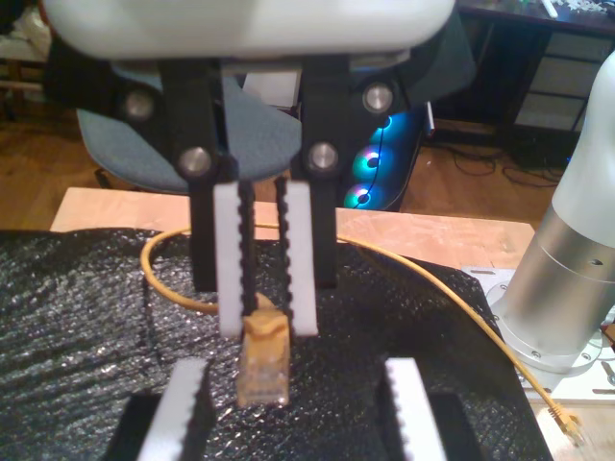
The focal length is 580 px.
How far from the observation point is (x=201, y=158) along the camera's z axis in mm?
150

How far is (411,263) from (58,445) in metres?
0.34

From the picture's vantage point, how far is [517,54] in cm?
217.2

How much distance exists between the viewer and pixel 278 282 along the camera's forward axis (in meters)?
0.55

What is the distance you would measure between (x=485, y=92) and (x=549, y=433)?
6.489ft

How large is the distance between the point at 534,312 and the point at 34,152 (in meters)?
1.79

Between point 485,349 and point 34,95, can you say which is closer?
point 485,349

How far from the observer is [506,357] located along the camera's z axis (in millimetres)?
527

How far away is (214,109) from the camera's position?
14.9cm

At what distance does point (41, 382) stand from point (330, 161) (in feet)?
1.21

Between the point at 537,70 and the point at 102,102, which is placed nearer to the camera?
the point at 102,102

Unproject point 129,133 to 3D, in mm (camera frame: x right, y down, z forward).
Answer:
(-384, -216, 1262)

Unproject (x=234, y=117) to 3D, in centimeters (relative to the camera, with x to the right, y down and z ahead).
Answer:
(-17.4, -27.7, 138.4)

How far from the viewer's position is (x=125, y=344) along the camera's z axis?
47.0 centimetres

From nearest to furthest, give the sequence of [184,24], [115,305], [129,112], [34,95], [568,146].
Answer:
[184,24]
[129,112]
[115,305]
[34,95]
[568,146]

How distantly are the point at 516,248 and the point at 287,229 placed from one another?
0.69 m

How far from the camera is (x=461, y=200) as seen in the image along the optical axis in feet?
6.98

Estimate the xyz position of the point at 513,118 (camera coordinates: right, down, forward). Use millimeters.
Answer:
(803, -456, 2314)

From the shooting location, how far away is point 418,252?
0.74 m

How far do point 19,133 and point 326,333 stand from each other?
72.86 inches

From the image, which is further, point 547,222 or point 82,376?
point 547,222

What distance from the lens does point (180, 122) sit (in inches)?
5.79

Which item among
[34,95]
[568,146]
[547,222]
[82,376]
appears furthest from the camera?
[568,146]
